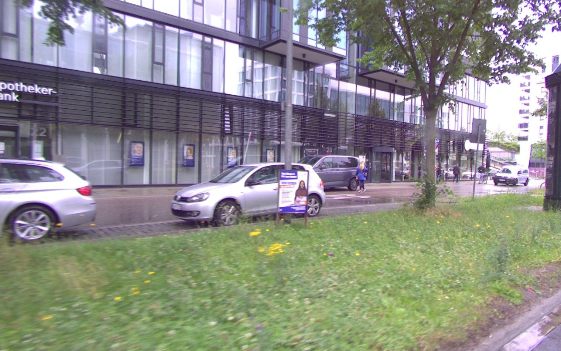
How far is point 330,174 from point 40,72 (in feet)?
44.6

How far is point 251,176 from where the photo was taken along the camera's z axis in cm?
896

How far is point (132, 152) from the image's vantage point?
1827 cm

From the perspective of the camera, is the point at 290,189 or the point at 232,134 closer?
the point at 290,189

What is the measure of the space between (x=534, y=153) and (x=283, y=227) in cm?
6950

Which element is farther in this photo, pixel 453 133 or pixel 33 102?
pixel 453 133

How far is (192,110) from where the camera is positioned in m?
20.2

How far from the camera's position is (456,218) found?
9.38 m

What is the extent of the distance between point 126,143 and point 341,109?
639 inches

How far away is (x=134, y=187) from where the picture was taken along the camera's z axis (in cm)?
1820

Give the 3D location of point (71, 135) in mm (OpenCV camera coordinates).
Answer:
(-9143, -1700, 16753)

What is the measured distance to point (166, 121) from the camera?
63.3 ft

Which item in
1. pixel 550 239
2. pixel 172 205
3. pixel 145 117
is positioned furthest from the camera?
pixel 145 117

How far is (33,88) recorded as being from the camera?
1554cm

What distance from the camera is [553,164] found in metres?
11.4

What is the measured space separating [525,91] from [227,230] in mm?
89272

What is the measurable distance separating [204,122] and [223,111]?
123 cm

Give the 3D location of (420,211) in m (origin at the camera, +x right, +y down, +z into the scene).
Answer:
(3.85, 0.95, 9.85)

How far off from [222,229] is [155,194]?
31.1 feet

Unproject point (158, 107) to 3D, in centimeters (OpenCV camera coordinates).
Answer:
(-622, -333, 1914)

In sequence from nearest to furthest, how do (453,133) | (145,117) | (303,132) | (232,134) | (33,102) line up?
(33,102) < (145,117) < (232,134) < (303,132) < (453,133)

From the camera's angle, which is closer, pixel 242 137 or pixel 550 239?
pixel 550 239

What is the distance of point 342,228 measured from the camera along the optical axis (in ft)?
25.0
